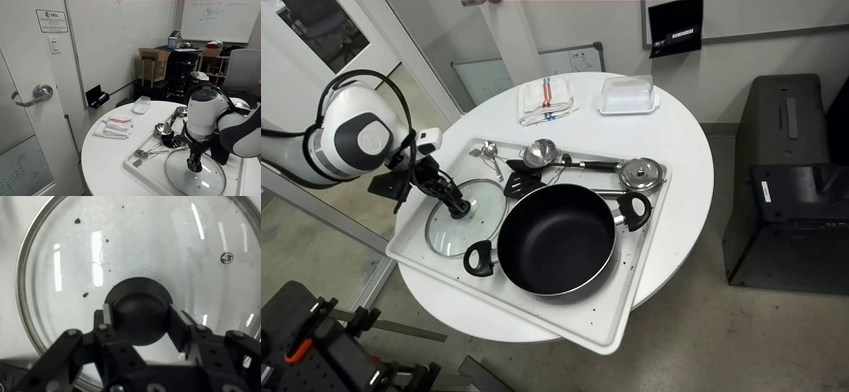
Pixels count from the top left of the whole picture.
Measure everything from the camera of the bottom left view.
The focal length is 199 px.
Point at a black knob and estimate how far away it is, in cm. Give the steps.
Pixel: (142, 326)
Endpoints: (132, 278), (151, 344)
Apparent size = sqrt((151 - 132)^2 + (344 - 278)^2) = 69 px
Real size: about 5.7 cm
Depth = focal length * real size / apparent size = 199 * 5.7 / 69 = 16.4 cm
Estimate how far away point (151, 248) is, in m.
0.202
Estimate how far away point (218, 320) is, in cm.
21.2
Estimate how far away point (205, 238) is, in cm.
19.2
